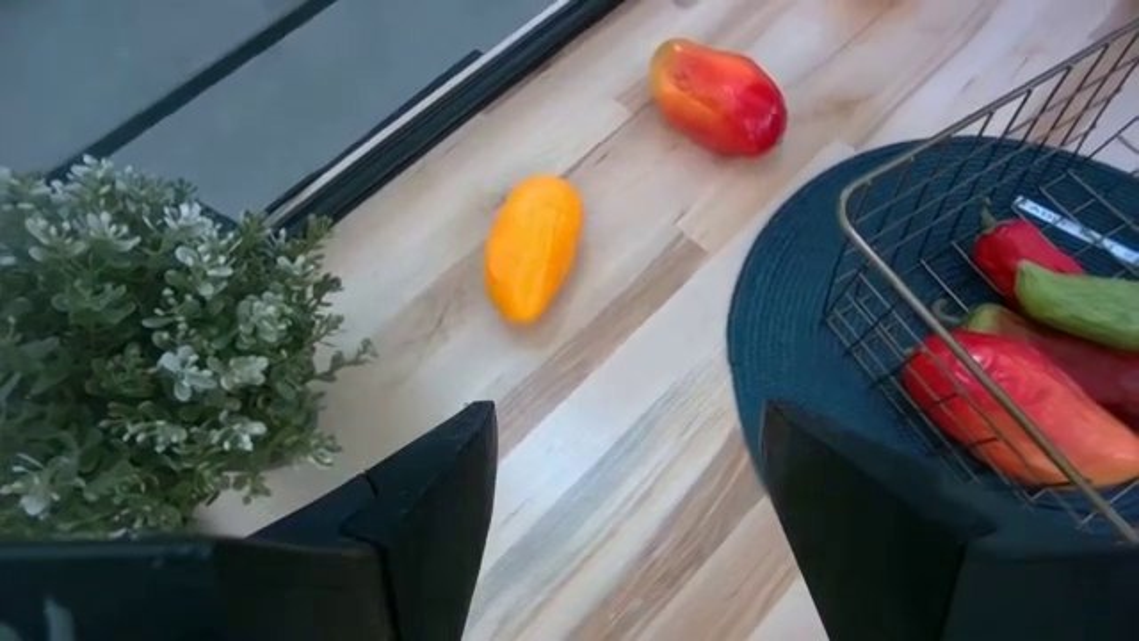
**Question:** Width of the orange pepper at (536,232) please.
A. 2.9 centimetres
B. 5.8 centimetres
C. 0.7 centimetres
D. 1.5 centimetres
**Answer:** B.

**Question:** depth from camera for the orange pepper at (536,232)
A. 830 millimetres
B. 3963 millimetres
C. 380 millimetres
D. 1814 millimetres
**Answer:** C.

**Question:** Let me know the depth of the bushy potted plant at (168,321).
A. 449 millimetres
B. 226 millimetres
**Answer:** B.

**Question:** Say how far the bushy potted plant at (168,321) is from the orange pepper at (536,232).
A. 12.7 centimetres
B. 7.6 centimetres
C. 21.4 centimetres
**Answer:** C.

